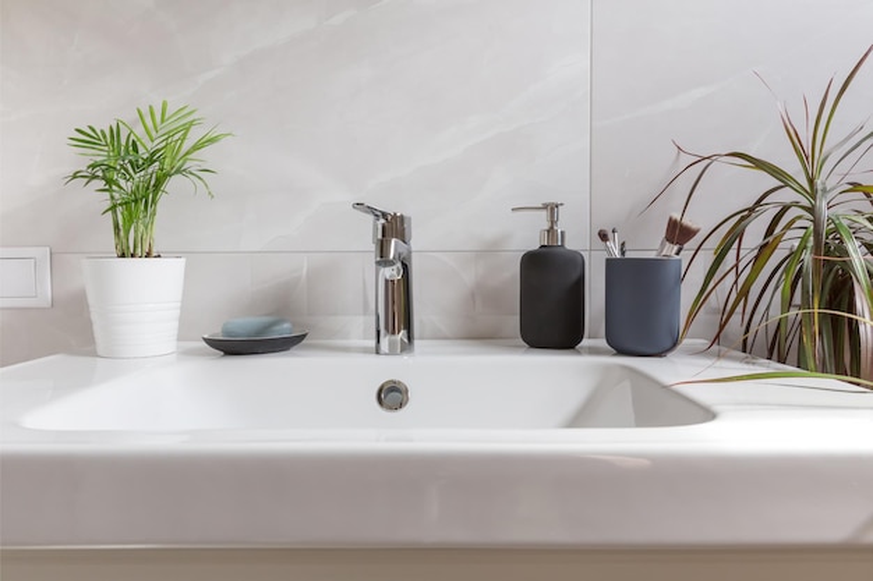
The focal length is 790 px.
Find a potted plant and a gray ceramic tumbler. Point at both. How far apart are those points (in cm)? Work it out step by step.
Potted plant: pixel (133, 215), depth ≈ 88.3 cm
Gray ceramic tumbler: pixel (643, 304), depth ≈ 86.8 cm
Difference across the image ≈ 57.3 cm
Depth difference = 88.3 - 86.8 = 1.5 cm
Distance = sqrt(difference across the image^2 + depth difference^2) = sqrt(57.3^2 + 1.5^2) = 57.3 cm
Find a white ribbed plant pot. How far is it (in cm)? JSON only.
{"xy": [134, 304], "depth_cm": 87.5}
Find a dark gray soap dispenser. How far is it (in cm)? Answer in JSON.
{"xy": [551, 287], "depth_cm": 92.3}
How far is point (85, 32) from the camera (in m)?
1.00
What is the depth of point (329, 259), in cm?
100.9
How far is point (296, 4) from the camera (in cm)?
99.7
